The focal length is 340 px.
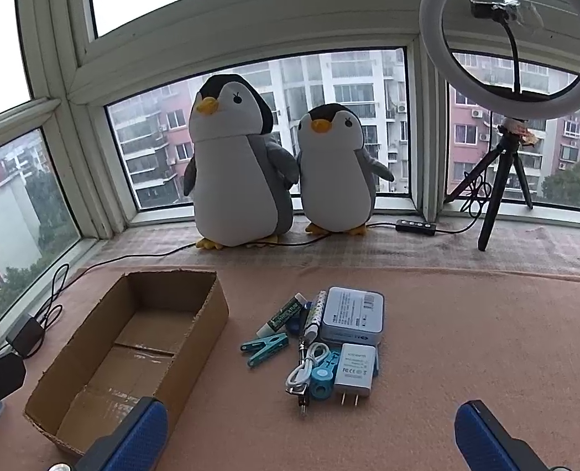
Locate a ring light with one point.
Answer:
(513, 29)

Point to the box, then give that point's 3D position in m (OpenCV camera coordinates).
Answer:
(214,317), at (-0.093, 0.097, 0.401)

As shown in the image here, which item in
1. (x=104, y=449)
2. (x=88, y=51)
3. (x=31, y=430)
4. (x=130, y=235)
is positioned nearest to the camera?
(x=104, y=449)

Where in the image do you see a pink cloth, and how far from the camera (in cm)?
(502,350), 31.5 cm

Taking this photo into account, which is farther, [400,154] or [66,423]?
[400,154]

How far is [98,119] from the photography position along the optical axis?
668 millimetres

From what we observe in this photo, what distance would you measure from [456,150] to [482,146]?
0.051 metres

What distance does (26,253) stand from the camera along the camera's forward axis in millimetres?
583

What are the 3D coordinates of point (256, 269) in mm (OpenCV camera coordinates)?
(-52, 52, 531)

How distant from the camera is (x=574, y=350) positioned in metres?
0.286

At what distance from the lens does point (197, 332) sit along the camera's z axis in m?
0.353

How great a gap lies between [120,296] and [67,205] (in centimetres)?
42.1

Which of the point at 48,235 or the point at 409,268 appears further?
the point at 48,235

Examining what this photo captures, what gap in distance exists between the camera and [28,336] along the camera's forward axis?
1.462 feet

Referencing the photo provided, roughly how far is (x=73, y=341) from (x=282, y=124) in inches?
19.79

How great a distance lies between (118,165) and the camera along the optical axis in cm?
74.1

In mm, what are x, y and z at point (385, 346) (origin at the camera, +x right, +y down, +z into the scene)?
(106, 121, 355)

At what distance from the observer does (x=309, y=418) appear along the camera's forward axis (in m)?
0.289

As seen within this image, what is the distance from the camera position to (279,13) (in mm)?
462

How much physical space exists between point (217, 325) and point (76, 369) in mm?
201

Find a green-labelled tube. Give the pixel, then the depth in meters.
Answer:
(281, 319), 0.386 meters
